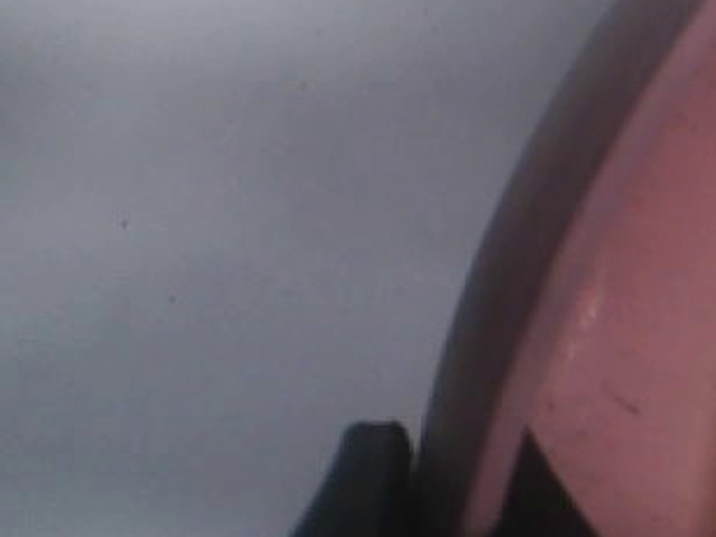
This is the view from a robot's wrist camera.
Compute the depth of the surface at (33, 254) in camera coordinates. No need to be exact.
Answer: 26cm
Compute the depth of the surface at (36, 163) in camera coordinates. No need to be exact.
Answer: 25cm
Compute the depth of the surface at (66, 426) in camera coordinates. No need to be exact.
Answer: 27cm
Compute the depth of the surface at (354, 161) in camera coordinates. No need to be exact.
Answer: 27cm
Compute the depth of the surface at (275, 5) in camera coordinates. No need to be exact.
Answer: 25cm
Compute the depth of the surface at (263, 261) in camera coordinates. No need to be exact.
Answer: 27cm
